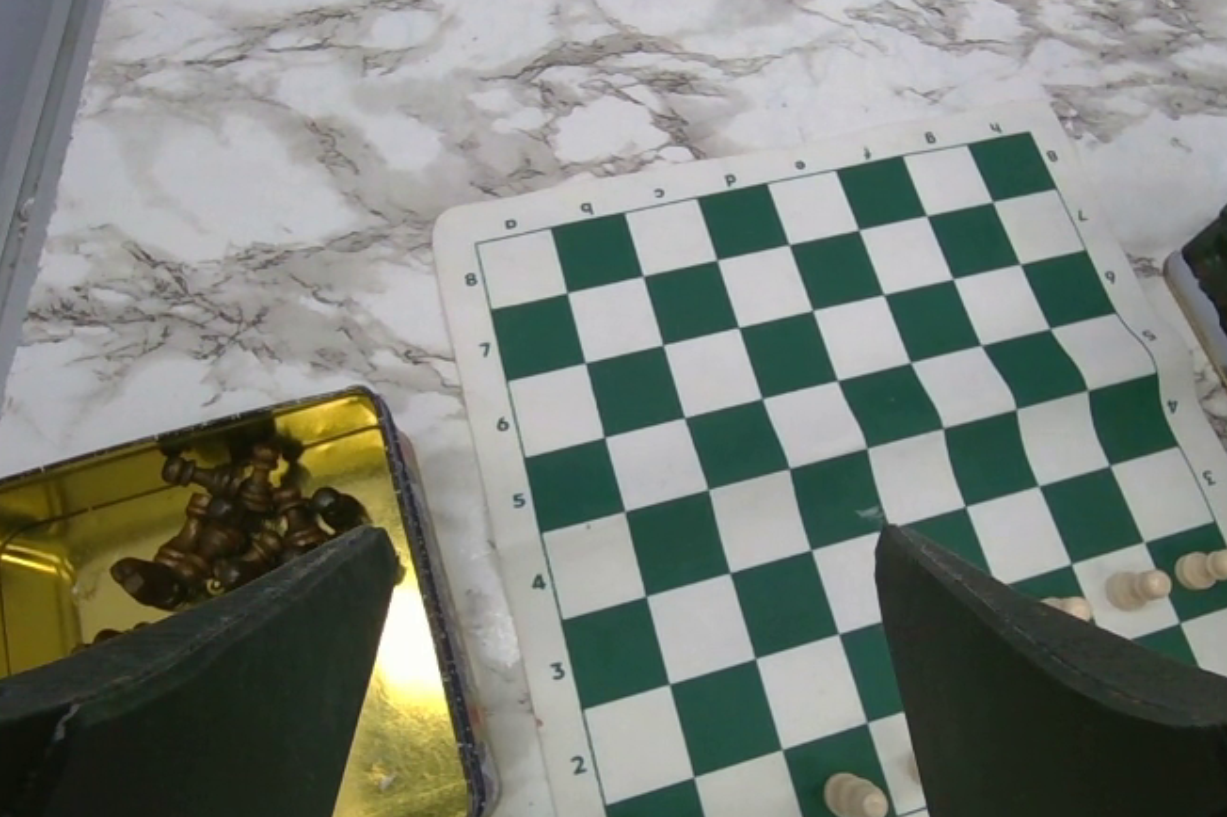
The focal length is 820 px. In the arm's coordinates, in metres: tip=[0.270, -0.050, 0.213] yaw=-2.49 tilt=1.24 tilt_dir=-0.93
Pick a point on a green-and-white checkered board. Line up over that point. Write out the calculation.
Green-and-white checkered board: pixel (821, 341)
Where the gripper would land: (622, 659)
Offset right in the picture ≈ 0.090 m
Offset up in the picture ≈ 0.145 m
Picture right, in the arm's axes = (cos(yaw), sin(yaw)) = (cos(-2.49), sin(-2.49)) = (-0.795, -0.606)
Picture up, in the arm's axes = (-sin(yaw), cos(yaw)) = (0.606, -0.795)
Move = offset right · picture right + offset up · picture up = 0.090 · (-0.795, -0.606) + 0.145 · (0.606, -0.795) = (0.016, -0.170) m
New position = tip + move = (0.270, -0.050) + (0.016, -0.170) = (0.286, -0.220) m
Length of the move = √(0.016² + (-0.170)²) = 0.171 m
Lined up before the move (within 0.02 m)? 0.171 ≥ 0.02, so no
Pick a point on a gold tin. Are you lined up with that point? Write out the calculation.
Gold tin: pixel (14, 544)
Where the gripper would land: (622, 659)
Offset right in the picture ≈ -0.242 m
Offset up in the picture ≈ 0.040 m
Picture right, in the arm's axes = (cos(yaw), sin(yaw)) = (cos(-2.49), sin(-2.49)) = (-0.795, -0.606)
Picture up, in the arm's axes = (-sin(yaw), cos(yaw)) = (0.606, -0.795)
Move = offset right · picture right + offset up · picture up = -0.242 · (-0.795, -0.606) + 0.040 · (0.606, -0.795) = (0.217, 0.115) m
New position = tip + move = (0.270, -0.050) + (0.217, 0.115) = (0.487, 0.065) m
Length of the move = √(0.217² + 0.115²) = 0.246 m
Lined up (within 0.02 m)? 0.246 ≥ 0.02, so no
